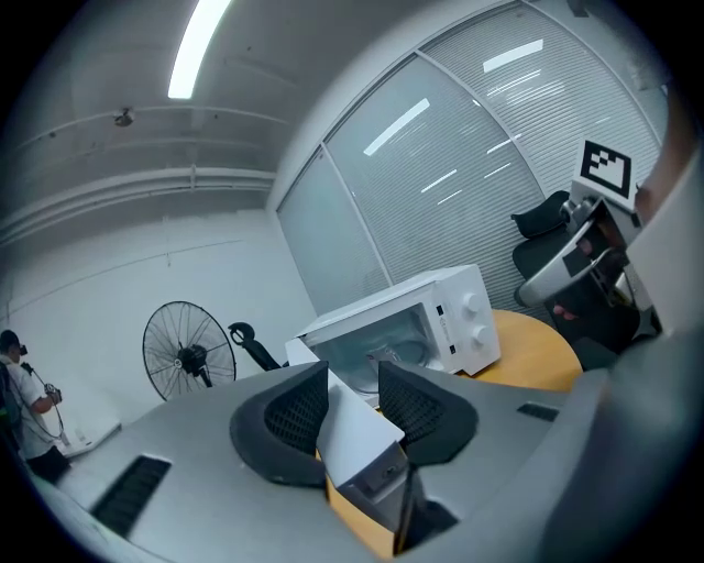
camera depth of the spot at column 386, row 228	110.5cm
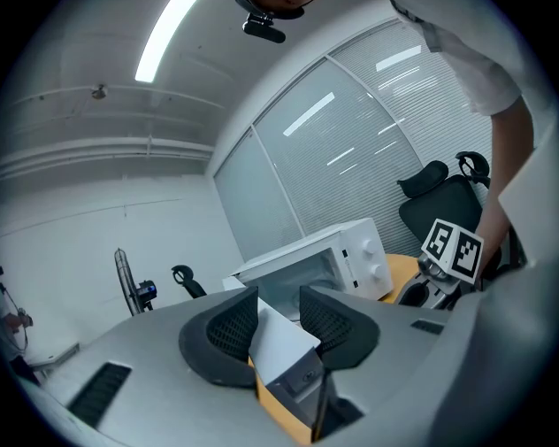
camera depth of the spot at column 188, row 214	163.3cm
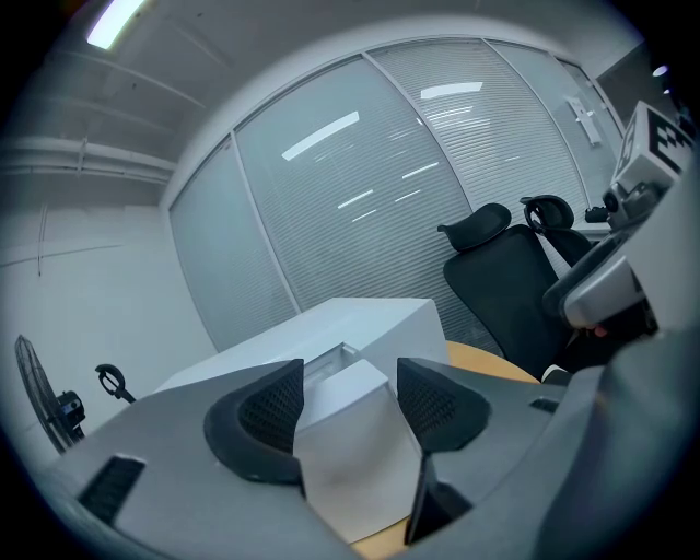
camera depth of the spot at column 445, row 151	63.7cm
